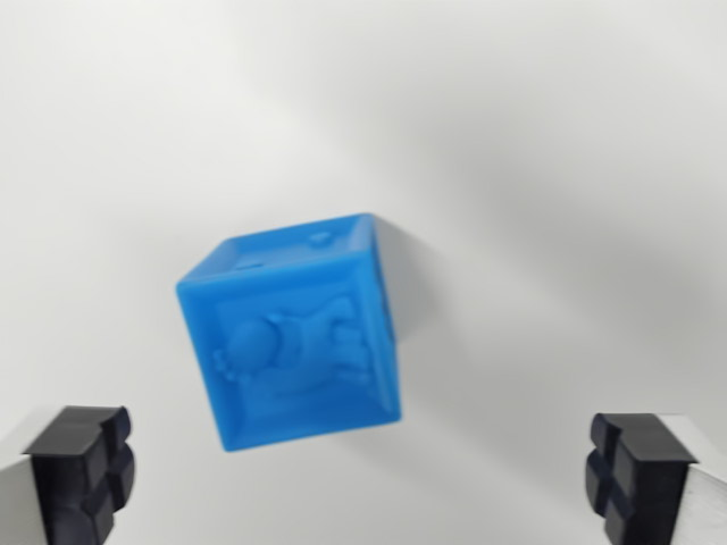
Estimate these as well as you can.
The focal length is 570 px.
Q1. Would the spot at <113, 242> be more than 0.5 meters from the camera in this shot? Answer yes or no.
A1. no

Q2. How far is it from the spot at <684, 354> over to the spot at <340, 91>? In m, please.
A2. 0.159 meters

Q3. For the log: distance between the spot at <30, 195> and the spot at <106, 271>? In m, please.
A3. 0.036 meters

Q4. is the spot at <340, 91> further away than 0.4 meters from cam
Answer yes or no.
A4. no

Q5. How far is the spot at <255, 55> away from the spot at <465, 66>? In m, please.
A5. 0.069 meters

Q6. Is the spot at <255, 55> less than 0.3 meters out from the lens? Answer yes or no.
A6. yes

